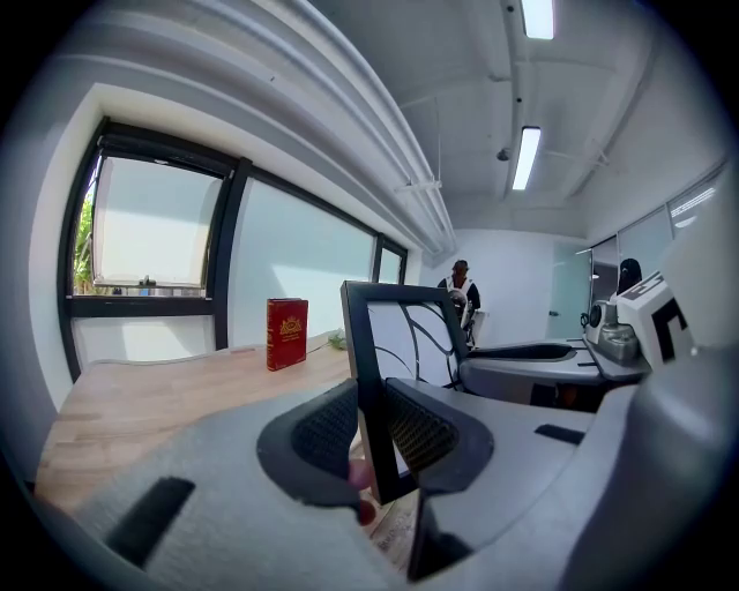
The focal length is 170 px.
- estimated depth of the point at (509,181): 229.9 cm.
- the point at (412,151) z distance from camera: 92.7 cm.
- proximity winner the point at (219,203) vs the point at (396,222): The point at (219,203).
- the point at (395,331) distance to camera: 12.7 cm.
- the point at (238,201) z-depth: 80.3 cm.
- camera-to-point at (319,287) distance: 157.5 cm.
